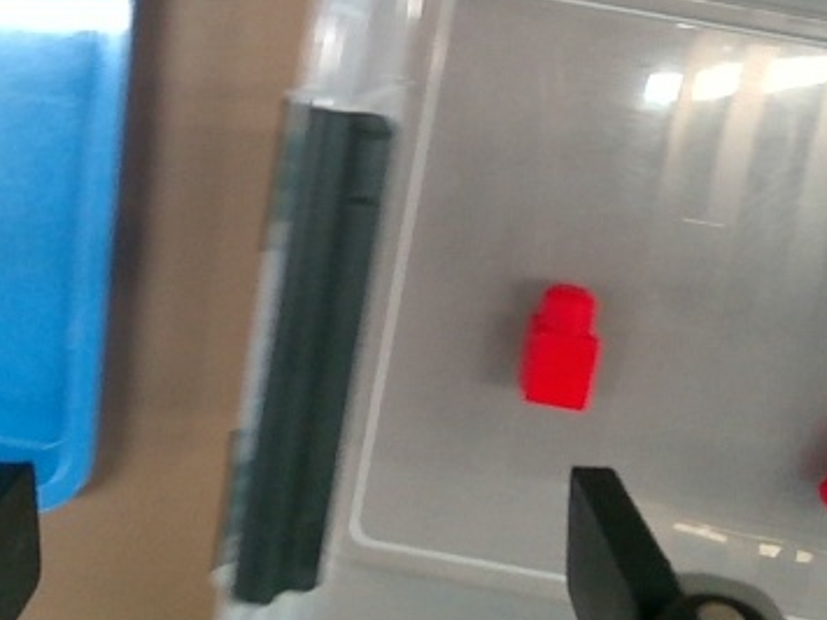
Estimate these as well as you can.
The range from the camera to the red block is 431 mm.
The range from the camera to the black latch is 309 mm.
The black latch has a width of 36 mm.
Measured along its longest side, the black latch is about 176 mm.
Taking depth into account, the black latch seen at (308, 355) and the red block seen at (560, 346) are 168 mm apart.
